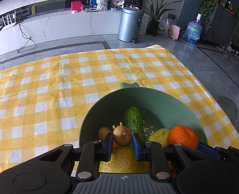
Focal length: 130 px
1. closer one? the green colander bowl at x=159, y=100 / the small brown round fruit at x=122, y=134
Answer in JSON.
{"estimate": "small brown round fruit"}
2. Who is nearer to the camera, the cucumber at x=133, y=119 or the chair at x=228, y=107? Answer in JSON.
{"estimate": "cucumber"}
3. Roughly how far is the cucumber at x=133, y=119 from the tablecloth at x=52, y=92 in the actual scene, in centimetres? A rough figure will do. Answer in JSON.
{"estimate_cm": 21}
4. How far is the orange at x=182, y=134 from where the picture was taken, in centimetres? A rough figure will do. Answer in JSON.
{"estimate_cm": 15}
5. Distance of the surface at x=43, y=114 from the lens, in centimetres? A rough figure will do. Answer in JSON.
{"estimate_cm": 26}
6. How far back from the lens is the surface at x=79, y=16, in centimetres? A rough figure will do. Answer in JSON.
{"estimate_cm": 125}
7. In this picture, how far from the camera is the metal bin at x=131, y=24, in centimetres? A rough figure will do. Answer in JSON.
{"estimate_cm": 130}
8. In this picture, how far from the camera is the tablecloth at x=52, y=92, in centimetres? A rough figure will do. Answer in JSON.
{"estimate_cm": 30}
